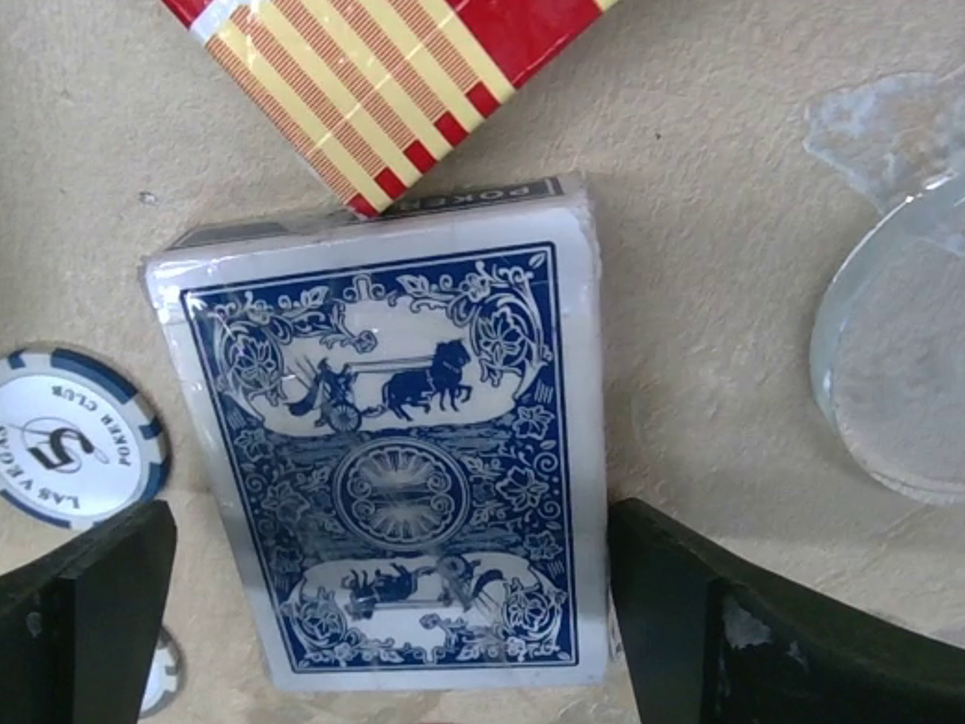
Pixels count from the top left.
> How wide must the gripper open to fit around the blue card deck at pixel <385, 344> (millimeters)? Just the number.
64
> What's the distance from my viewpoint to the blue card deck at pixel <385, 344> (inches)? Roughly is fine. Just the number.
5
